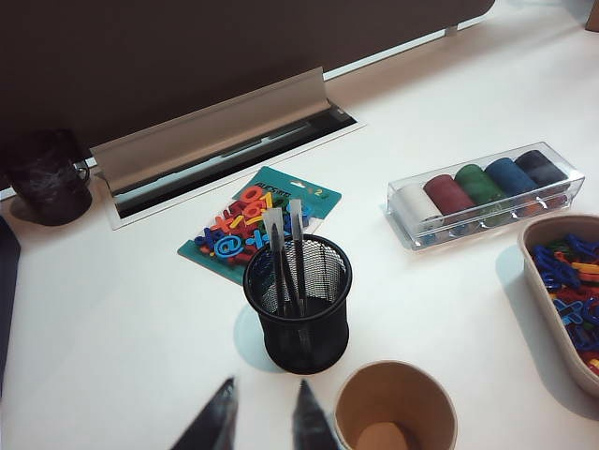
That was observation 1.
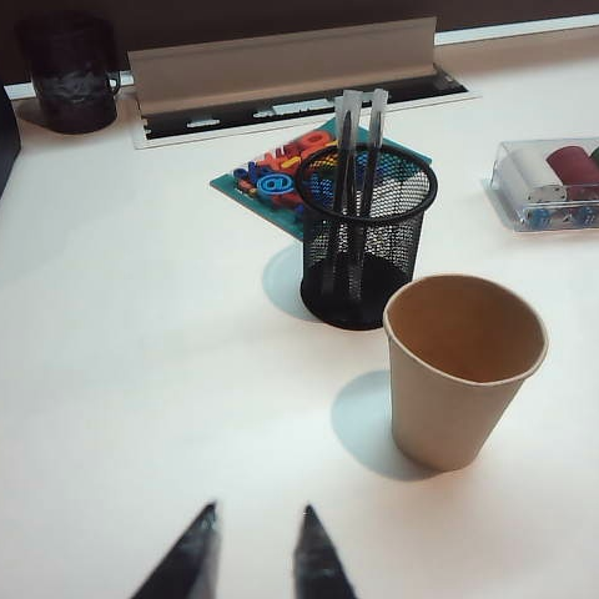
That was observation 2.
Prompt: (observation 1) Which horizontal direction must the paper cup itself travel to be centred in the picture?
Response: left

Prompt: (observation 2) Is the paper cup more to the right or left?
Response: right

